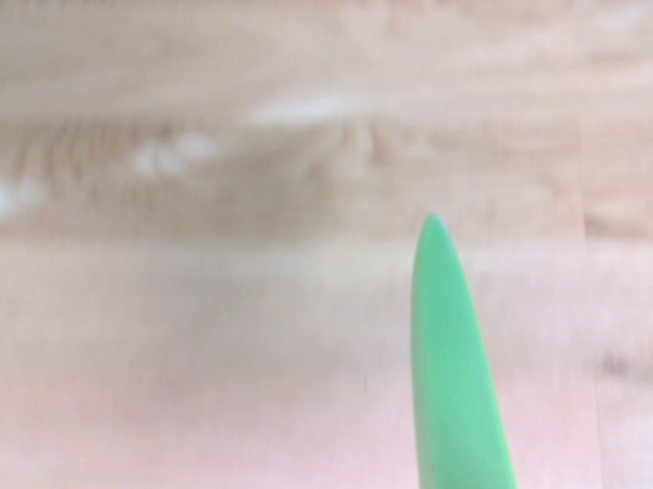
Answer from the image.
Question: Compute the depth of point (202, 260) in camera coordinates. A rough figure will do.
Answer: ~28 centimeters.

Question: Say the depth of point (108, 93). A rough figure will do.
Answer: ~29 centimeters.

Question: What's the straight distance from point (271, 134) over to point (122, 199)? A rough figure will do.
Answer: ~6 centimeters.

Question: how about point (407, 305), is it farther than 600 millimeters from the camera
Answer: No.

